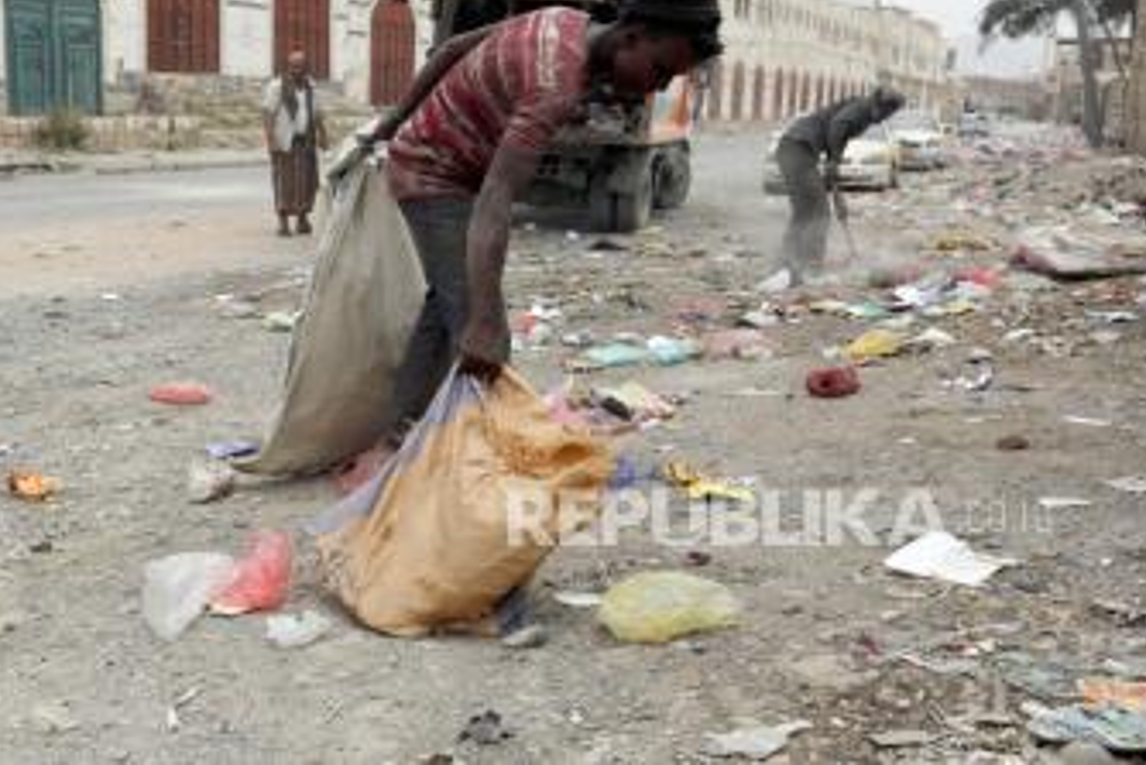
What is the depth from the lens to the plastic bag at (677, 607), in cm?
274.0
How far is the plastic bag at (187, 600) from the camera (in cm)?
293.2
